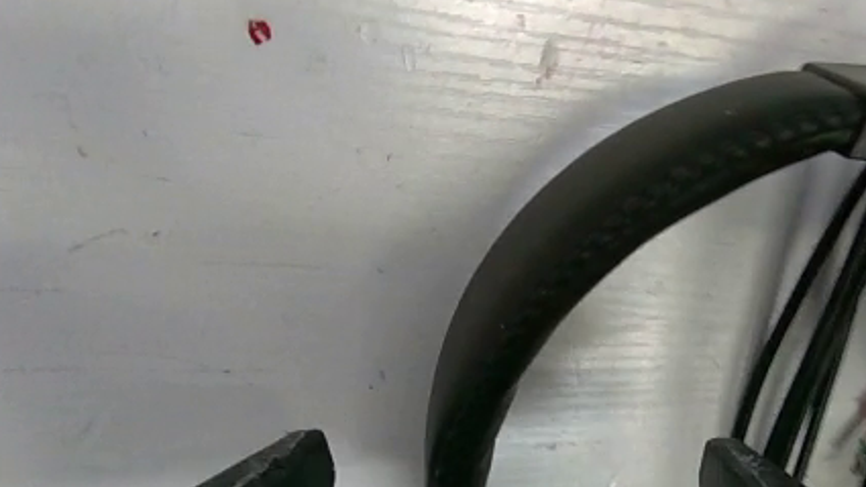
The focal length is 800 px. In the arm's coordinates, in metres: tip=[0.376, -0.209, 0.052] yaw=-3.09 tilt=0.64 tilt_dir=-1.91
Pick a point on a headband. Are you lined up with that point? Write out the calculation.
Headband: at (516, 377)
Spot straight below the gripper: (478, 397)
Error right in the picture ≈ -0.001 m
Error up in the picture ≈ 0.018 m
Picture right, in the arm's axes = (cos(yaw), sin(yaw)) = (cos(-3.09), sin(-3.09)) = (-0.999, -0.052)
Picture up, in the arm's axes = (-sin(yaw), cos(yaw)) = (0.052, -0.999)
Move = error right × picture right + error up × picture up = -0.001 × (-0.999, -0.052) + 0.018 × (0.052, -0.999) = (0.002, -0.018) m
Target = tip + move = (0.376, -0.209) + (0.002, -0.018) = (0.378, -0.227) m
Length of the move = √(0.002² + (-0.018)²) = 0.018 m
Lined up (within 0.02 m)? 0.018 < 0.02, so yes
